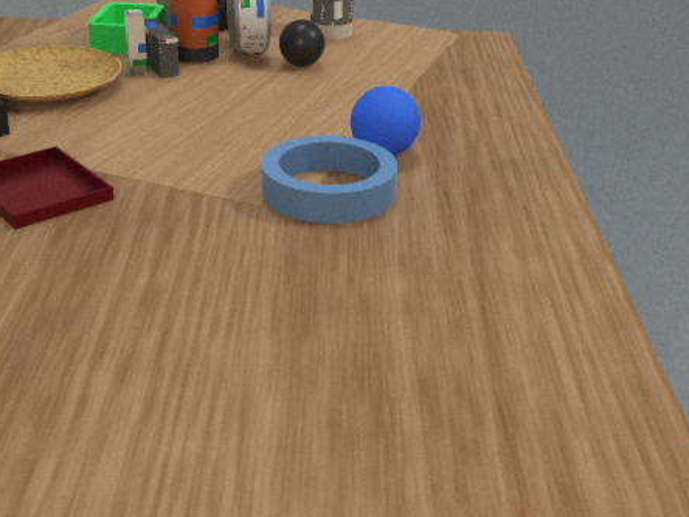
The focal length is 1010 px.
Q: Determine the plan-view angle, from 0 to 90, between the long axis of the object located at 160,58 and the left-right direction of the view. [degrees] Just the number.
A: 63
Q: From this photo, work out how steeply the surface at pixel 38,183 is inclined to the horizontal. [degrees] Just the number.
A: 0
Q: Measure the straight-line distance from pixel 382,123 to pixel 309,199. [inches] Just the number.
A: 4.4
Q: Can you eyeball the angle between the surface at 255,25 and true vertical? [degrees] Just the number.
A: 3
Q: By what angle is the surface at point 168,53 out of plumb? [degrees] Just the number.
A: 1
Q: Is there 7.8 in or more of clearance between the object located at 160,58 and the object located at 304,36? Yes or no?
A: no
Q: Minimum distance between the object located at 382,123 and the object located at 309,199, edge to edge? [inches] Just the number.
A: 0.2
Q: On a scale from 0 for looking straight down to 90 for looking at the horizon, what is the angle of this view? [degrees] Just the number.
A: 60
